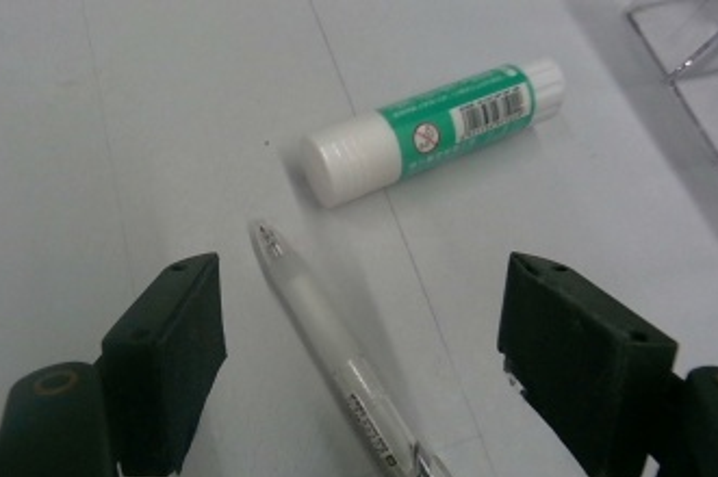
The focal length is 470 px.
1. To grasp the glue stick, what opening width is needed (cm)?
2.3 centimetres.
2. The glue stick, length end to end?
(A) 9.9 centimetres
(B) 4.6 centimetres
A
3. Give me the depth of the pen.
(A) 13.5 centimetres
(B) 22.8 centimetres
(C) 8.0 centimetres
A
